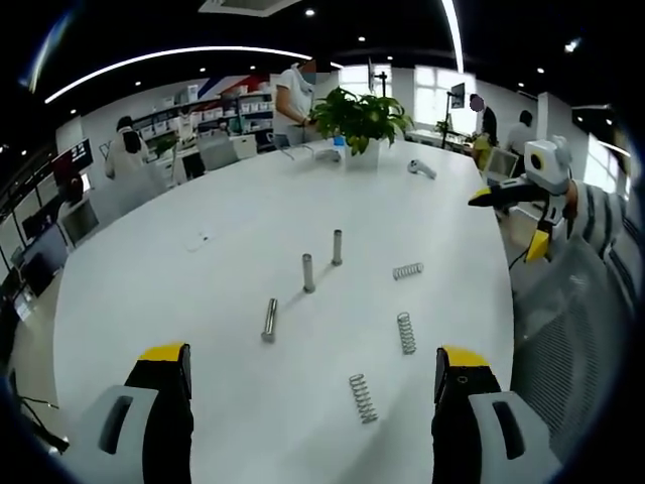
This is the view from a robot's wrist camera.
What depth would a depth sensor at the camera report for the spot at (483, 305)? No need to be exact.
It's 0.24 m away.
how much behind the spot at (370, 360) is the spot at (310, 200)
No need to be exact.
My estimate is 0.34 m.
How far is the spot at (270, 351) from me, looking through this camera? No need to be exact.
Looks like 0.22 m.
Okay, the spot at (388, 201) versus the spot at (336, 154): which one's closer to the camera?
The spot at (388, 201).
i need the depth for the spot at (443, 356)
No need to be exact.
Around 0.09 m.
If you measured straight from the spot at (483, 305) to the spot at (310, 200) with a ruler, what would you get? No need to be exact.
0.46 m
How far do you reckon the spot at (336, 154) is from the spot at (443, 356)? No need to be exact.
~0.93 m
